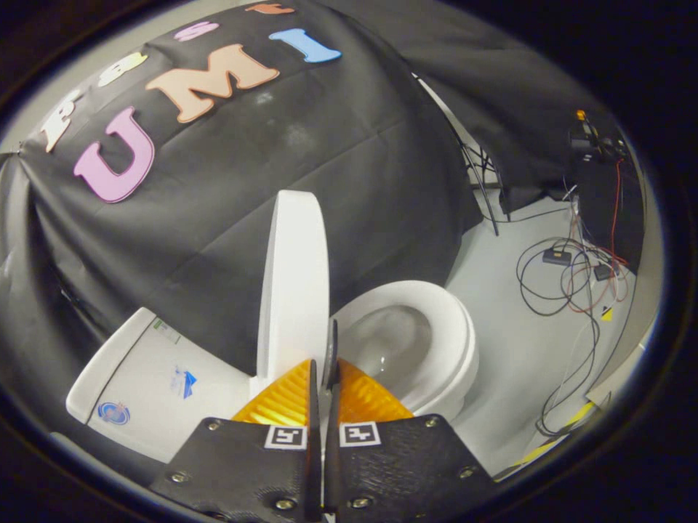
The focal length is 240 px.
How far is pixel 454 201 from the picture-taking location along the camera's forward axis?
34.54 inches

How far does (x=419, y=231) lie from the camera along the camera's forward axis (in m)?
0.806

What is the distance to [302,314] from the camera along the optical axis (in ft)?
0.431

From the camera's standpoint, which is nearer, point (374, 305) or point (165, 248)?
point (374, 305)

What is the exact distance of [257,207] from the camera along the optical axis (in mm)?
630

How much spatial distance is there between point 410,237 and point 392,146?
359 mm

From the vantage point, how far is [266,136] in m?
0.586

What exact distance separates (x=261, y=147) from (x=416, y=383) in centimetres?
74.1

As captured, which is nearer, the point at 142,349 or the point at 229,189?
the point at 142,349

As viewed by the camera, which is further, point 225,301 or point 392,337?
point 225,301

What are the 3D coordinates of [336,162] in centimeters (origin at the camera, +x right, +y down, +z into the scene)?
(-3.1, -34.5, 66.4)

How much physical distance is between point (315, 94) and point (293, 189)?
1.292 ft

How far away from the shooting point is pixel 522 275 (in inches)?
28.65

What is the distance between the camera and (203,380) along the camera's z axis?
333mm

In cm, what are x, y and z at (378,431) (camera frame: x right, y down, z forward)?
(1.2, 6.6, 6.1)

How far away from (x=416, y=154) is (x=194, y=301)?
930mm

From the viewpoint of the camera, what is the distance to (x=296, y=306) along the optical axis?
13.1 centimetres

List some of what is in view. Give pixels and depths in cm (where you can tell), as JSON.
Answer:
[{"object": "toilet lid", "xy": [294, 283]}, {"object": "open bowl", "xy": [432, 341], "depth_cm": 31.7}, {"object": "tank", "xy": [156, 378], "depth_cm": 23.6}]
